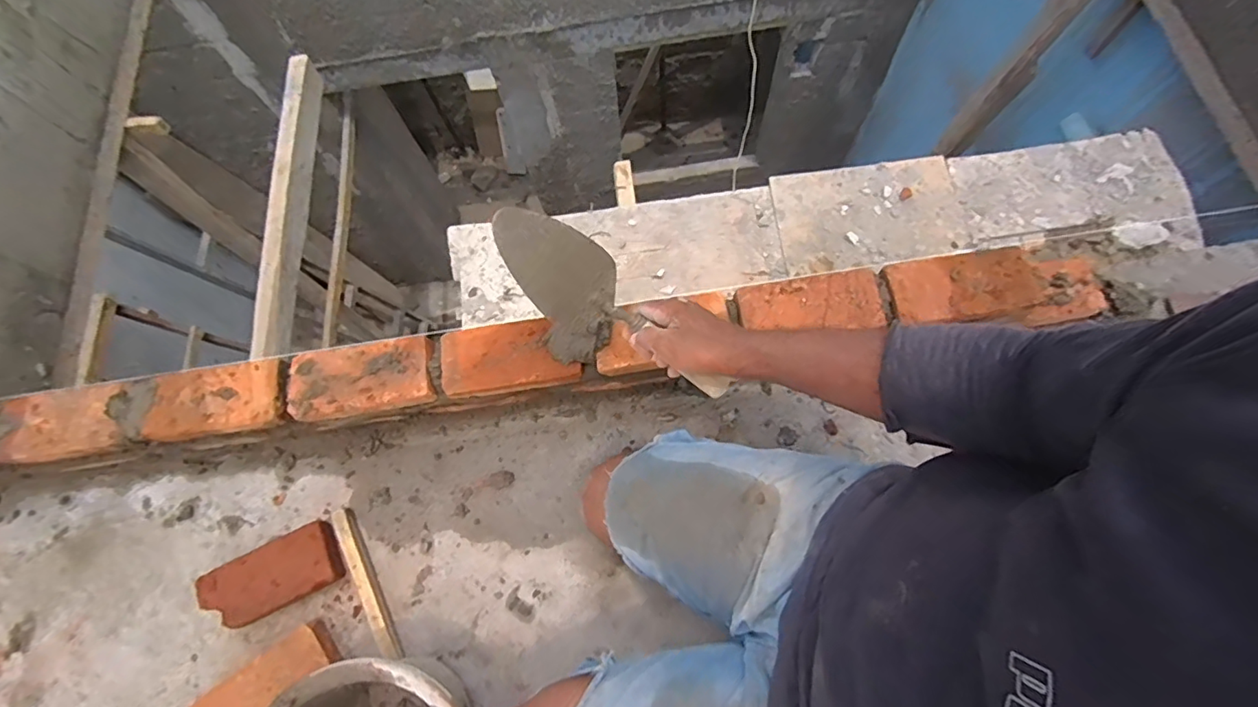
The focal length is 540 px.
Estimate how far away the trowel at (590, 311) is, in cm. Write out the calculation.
Endpoints: (524, 209), (710, 397)
True size ≈ 28.0 cm
Size in the image = √((710 - 524)² + (397 - 209)²) = 264 px
Depth = focal length · true size / size in the image = 540 · 28.0 / 264 = 57.3 cm
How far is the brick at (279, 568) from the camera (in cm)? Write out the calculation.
Endpoints: (201, 608), (336, 542)
True size ≈ 21.6 cm
Size in the image = √((336 - 201)² + (608 - 542)²) = 150 px
Depth = focal length · true size / size in the image = 540 · 21.6 / 150 = 77.8 cm
